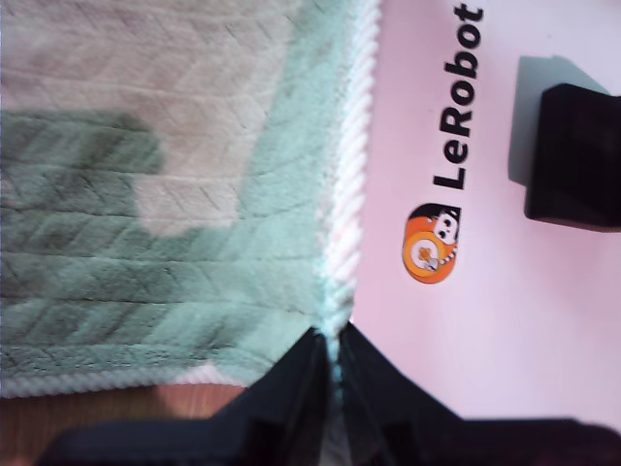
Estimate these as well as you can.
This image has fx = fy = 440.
The distance between the lens and pixel (424, 160) is 10.1 inches.
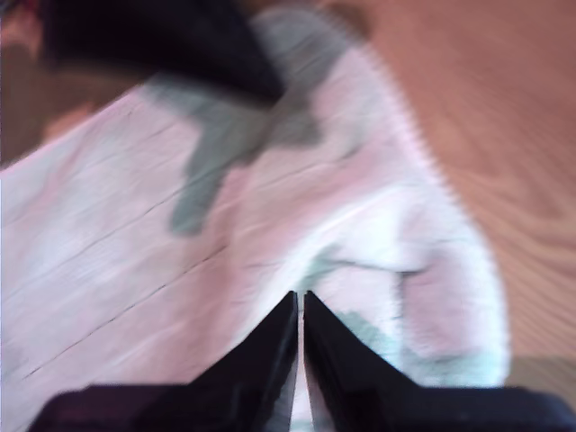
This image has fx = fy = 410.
The distance between the lens and the towel at (136, 271) is 8.2 inches.
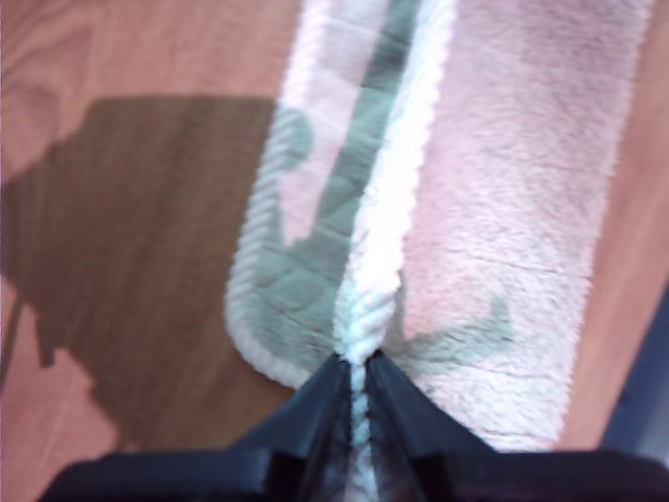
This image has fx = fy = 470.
The distance between the lens and pixel (445, 22) is 7.4 inches.
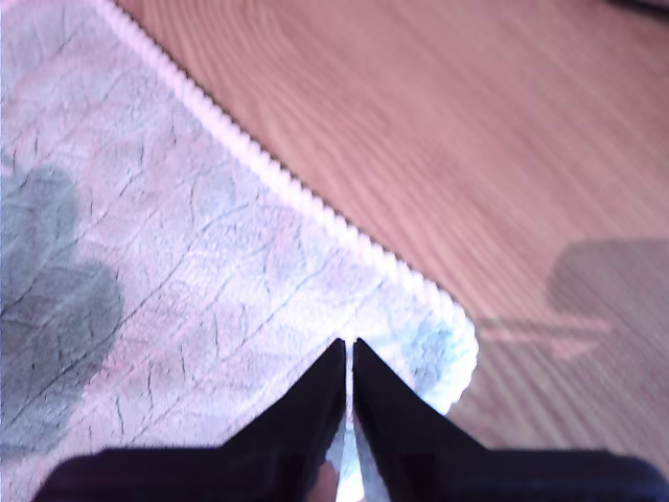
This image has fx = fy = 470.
The distance between the lens and the towel at (209, 263) is 7.7 inches.
